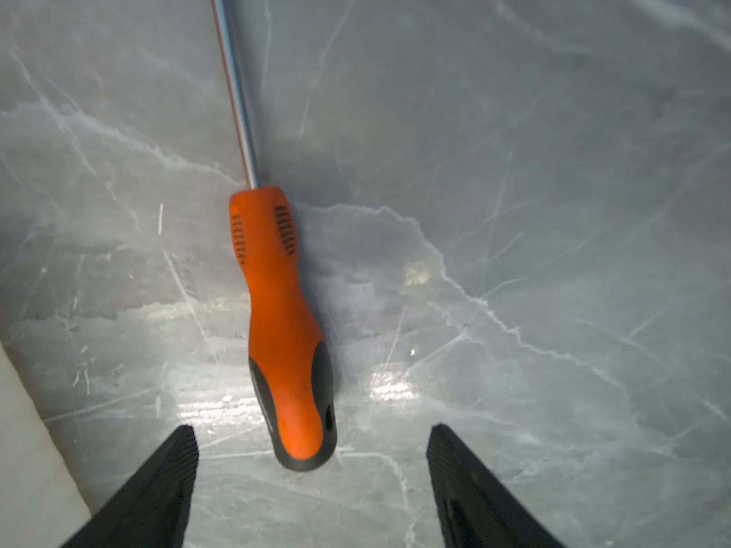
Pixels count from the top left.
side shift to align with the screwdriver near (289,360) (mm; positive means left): +12
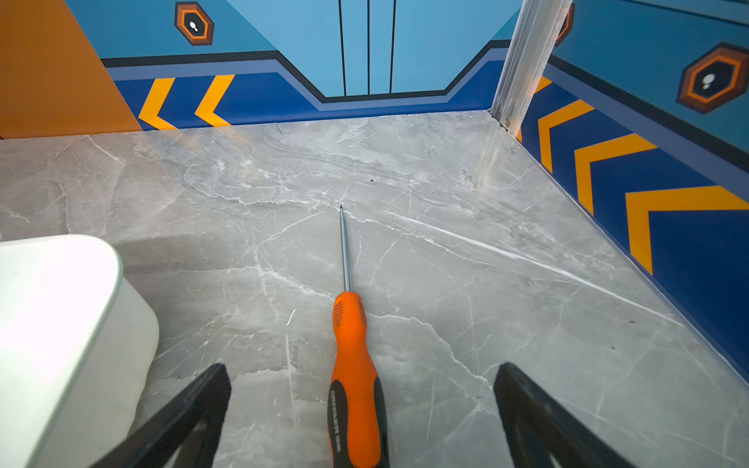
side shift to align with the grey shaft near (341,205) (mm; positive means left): +29
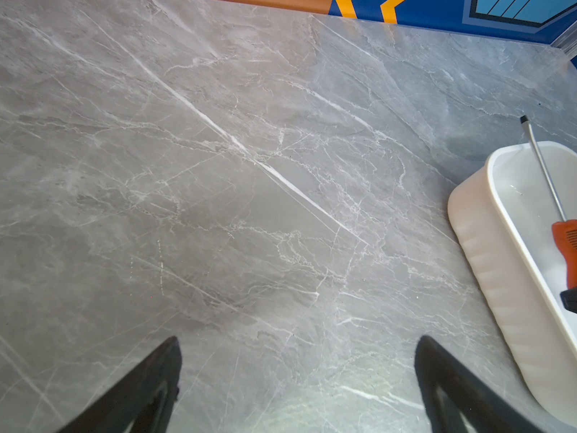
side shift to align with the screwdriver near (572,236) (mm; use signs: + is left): -257
